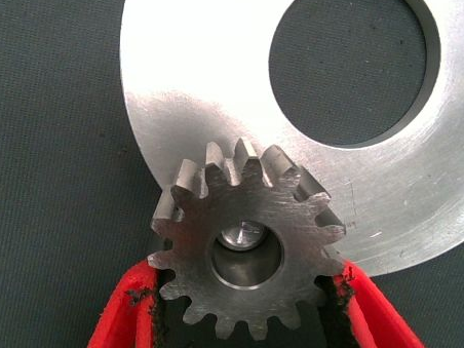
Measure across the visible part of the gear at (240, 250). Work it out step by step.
Actual size: about 3.9 cm
Opposite edges: (199, 320), (293, 163)
Size in the image = sqrt((293 - 199)^2 + (320 - 163)^2) = 183 px
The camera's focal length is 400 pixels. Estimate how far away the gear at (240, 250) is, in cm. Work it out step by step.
Depth = focal length * actual size / size in the image = 400 * 3.9 / 183 = 8.5 cm
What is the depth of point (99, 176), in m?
0.130
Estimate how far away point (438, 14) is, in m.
0.113
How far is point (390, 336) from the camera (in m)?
0.070
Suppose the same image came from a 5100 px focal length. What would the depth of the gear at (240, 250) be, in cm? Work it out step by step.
Depth = focal length * actual size / size in the image = 5100 * 3.9 / 183 = 108.7 cm
